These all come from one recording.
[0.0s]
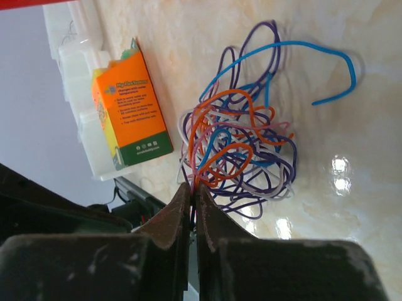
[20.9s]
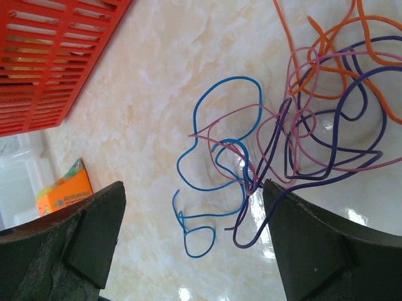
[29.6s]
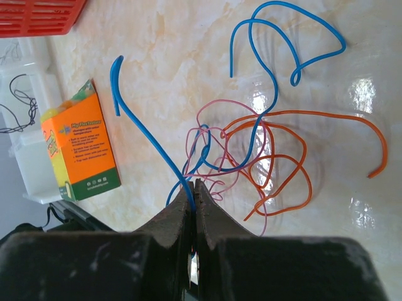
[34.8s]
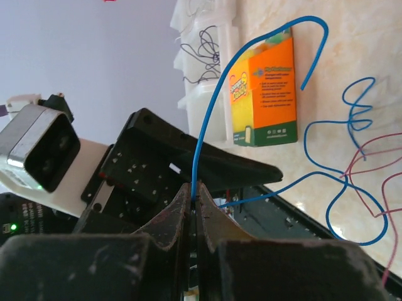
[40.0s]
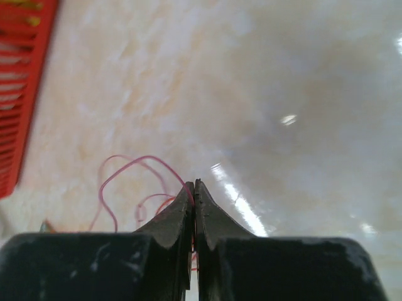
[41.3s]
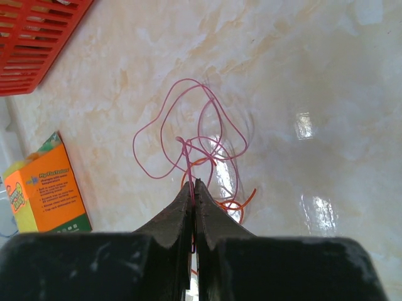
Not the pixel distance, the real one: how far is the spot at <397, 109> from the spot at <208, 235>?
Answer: Approximately 139 millimeters
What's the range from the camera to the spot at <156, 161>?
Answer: Approximately 259 millimeters
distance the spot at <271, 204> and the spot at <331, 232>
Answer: Approximately 45 millimeters
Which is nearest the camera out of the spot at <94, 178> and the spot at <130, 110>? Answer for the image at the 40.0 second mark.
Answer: The spot at <130, 110>
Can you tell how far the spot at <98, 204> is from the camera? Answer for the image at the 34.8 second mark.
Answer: Approximately 169 millimeters
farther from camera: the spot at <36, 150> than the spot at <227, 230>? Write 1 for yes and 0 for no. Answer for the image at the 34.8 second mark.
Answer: 1
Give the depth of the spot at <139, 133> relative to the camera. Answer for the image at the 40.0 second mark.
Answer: Approximately 225 millimeters
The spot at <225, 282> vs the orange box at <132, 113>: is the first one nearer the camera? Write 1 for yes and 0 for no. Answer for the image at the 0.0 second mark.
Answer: 1
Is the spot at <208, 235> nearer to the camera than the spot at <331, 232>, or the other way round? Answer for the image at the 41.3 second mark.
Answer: The spot at <208, 235>
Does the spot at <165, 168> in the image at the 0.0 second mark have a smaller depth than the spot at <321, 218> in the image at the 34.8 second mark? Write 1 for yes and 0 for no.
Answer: 0
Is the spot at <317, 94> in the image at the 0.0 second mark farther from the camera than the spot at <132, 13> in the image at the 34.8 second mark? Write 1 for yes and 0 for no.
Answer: 0
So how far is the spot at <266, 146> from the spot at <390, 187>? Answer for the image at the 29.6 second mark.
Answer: Approximately 74 millimeters
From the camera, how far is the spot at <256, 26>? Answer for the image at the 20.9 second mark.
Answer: Approximately 182 millimeters
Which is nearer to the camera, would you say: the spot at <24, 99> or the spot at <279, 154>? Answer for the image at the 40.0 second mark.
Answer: The spot at <279, 154>
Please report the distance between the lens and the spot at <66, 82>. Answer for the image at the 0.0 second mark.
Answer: Approximately 533 millimeters
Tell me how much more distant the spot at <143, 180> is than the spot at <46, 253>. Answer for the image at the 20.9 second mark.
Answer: Approximately 239 millimeters
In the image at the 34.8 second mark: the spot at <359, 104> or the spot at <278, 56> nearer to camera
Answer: The spot at <359, 104>
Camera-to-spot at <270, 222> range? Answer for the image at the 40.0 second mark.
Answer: Approximately 179 millimeters
